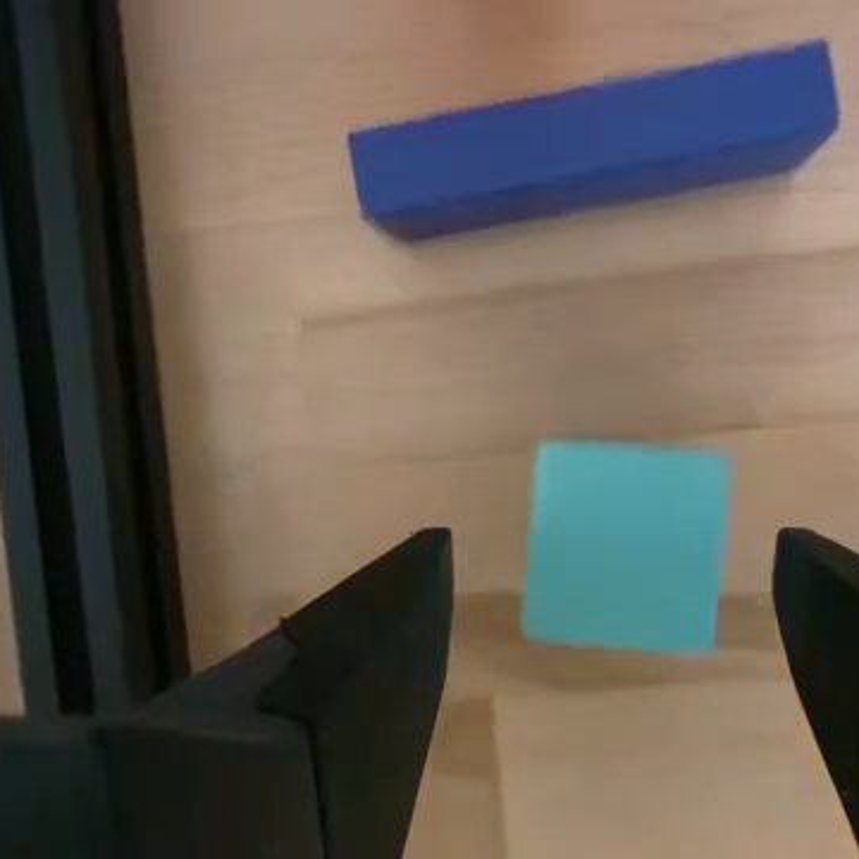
How far does the dark frame rail sit to either side of the jaws, in centimetres? Use a full sentence.
=> The TCP must translate sideways to align with the dark frame rail, by 9.1 cm left.
How far does the teal block sit to either side of the jaws, in centimetres? Use a full sentence.
=> The TCP must translate sideways to align with the teal block, by 0.4 cm right.
Give the depth of the blue-purple bar relative to the camera. Report lengths in centimetres. Use a full sentence.
=> The range from the camera to the blue-purple bar is 12.3 cm.
gripper pushed 1.1 cm where it points... still short of the dark frame rail?
=> yep
In end-effector terms, how much left/right and up/down until the tool tip points at the blue-purple bar, in centimetres? Use a full sentence.
=> Lining up the fingers on the blue-purple bar means moving them 0.1 cm left and 5.8 cm up.
Vertical misalignment, gripper frame, to the dark frame rail: how much and which way, in centimetres? Use a full sentence.
=> In the eye-in-hand camera, the up/down gap between the gripper's aim and the dark frame rail is 2.4 cm up.
